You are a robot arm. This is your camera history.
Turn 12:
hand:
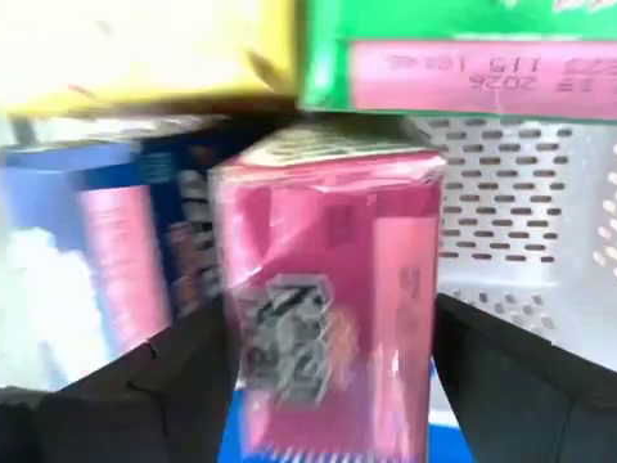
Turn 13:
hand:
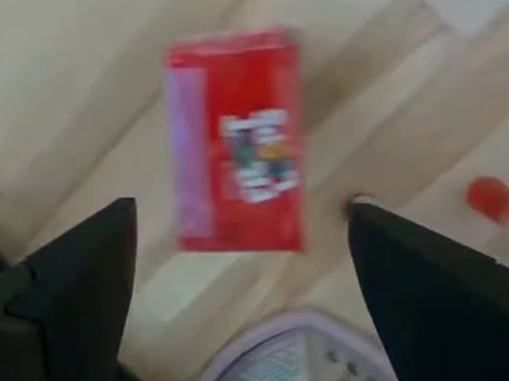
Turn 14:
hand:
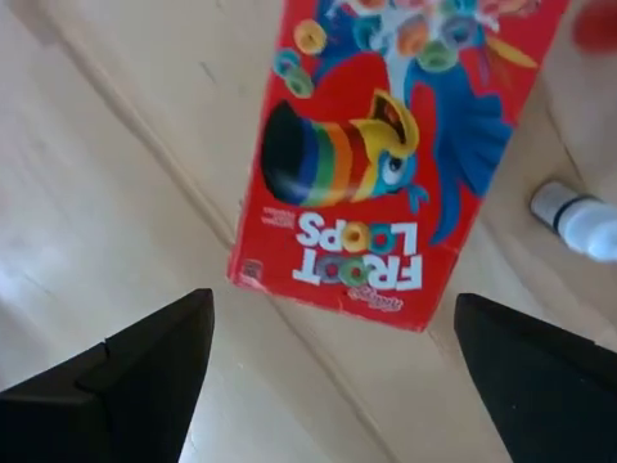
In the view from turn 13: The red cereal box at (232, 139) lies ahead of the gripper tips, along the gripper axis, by 4.0 cm.
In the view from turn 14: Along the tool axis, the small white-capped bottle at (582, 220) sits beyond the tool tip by 3.2 cm.
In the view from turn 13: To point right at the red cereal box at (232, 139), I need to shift 0.1 cm to the left and 0.5 cm up.
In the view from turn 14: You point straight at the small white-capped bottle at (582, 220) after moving 8.3 cm to the right and 1.4 cm up.
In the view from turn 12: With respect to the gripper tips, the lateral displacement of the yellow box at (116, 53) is 4.3 cm to the left.
